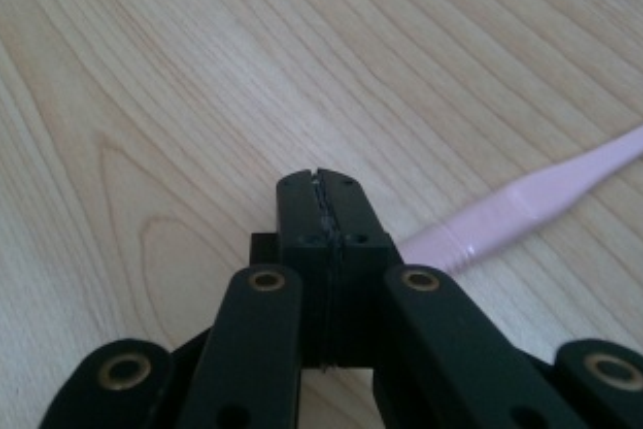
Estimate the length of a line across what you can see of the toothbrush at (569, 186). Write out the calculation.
True span ~ 1.0 cm
Endpoints: (557, 163), (577, 199)
Span in the image = sqrt((577 - 557)**2 + (199 - 163)**2) = 41 px
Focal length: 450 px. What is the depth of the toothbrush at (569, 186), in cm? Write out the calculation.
Distance = focal length * true span / span in the image = 450 * 1.0 / 41 = 11.0 cm
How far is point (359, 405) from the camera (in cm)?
10.3
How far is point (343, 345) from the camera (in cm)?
7.7
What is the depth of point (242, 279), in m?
0.071
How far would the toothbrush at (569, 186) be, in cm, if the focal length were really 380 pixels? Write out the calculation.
Distance = focal length * true span / span in the image = 380 * 1.0 / 41 = 9.3 cm
